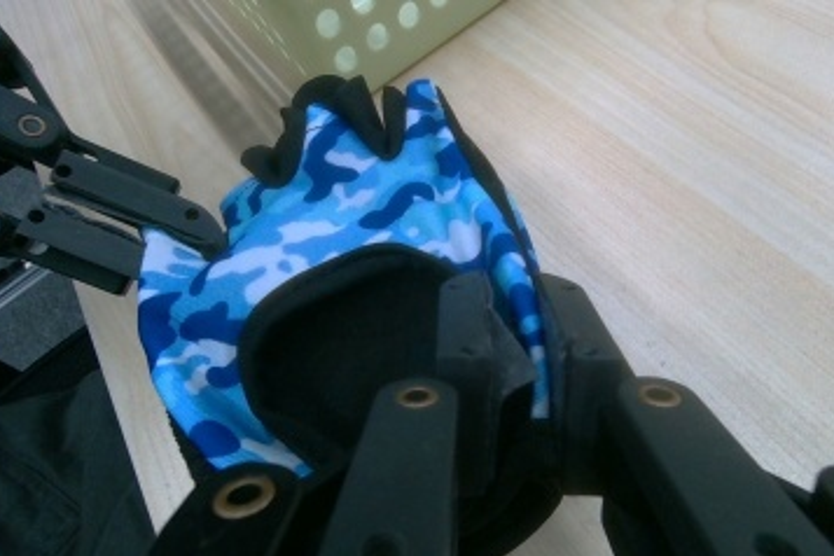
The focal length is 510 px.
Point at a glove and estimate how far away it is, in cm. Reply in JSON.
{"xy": [290, 323], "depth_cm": 9.2}
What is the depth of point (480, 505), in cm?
8.1
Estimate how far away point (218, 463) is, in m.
0.078
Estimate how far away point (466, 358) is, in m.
0.070
